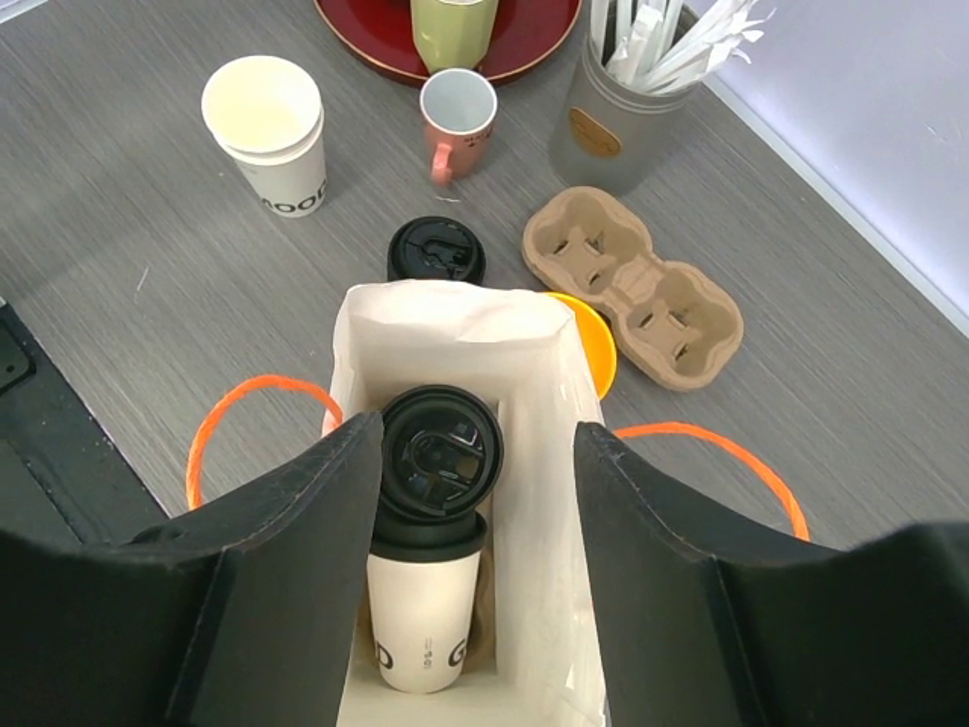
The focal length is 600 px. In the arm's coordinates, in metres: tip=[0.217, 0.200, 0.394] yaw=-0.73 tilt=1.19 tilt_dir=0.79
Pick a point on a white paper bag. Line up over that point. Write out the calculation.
White paper bag: at (454, 326)
Where the gripper would land: (440, 506)
Offset right in the picture: about 0.001 m
Offset up in the picture: about 0.083 m
Picture right, in the arm's axes = (cos(yaw), sin(yaw)) = (cos(-0.73), sin(-0.73)) = (0.745, -0.667)
Picture up, in the arm's axes = (-sin(yaw), cos(yaw)) = (0.667, 0.745)
Move = offset right * picture right + offset up * picture up = 0.001 * (0.745, -0.667) + 0.083 * (0.667, 0.745) = (0.056, 0.061) m
Goal = tip + move = (0.217, 0.200) + (0.056, 0.061) = (0.273, 0.261) m
Length of the move = sqrt(0.056^2 + 0.061^2) = 0.083 m
Lined up already (within 0.02 m)? 0.083 >= 0.02, so no
